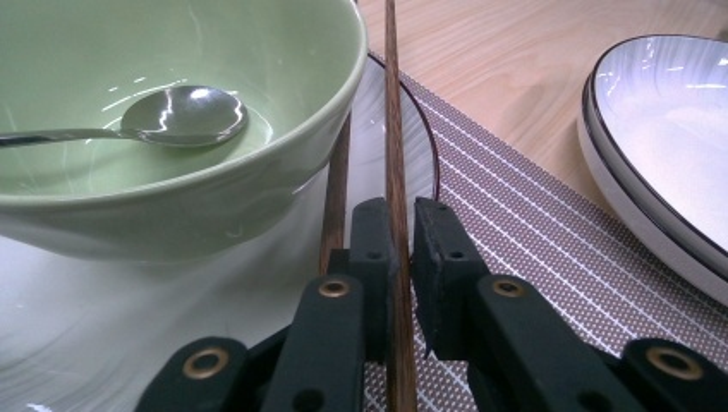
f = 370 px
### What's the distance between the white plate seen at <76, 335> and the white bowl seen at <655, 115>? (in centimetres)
28.7

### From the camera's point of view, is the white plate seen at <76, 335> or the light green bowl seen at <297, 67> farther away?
light green bowl

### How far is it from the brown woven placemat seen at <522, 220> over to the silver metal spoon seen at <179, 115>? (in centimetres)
15.4

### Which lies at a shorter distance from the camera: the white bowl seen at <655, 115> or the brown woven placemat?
brown woven placemat

